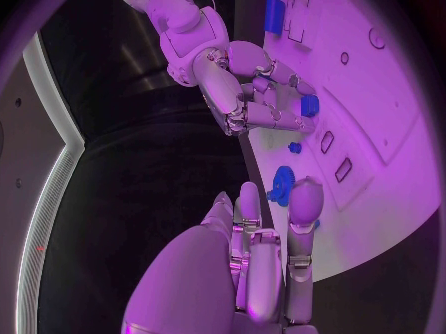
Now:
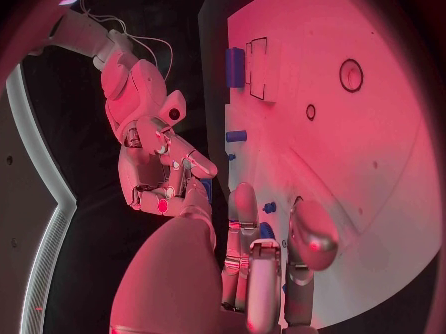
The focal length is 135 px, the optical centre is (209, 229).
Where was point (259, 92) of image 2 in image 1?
[297, 37]
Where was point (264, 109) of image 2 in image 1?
[300, 55]
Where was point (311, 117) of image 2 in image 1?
[344, 62]
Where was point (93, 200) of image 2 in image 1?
[103, 141]
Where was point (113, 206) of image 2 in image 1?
[124, 147]
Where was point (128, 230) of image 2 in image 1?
[138, 170]
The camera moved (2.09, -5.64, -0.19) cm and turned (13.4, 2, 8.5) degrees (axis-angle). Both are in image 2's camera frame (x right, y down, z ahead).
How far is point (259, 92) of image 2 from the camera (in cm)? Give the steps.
In image 1: (297, 37)
Lens distortion: too large to triangulate
Estimated depth ≈ 13.2 cm
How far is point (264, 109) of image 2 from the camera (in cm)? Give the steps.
In image 1: (300, 55)
Lens distortion: too large to triangulate
Estimated depth ≈ 15.9 cm
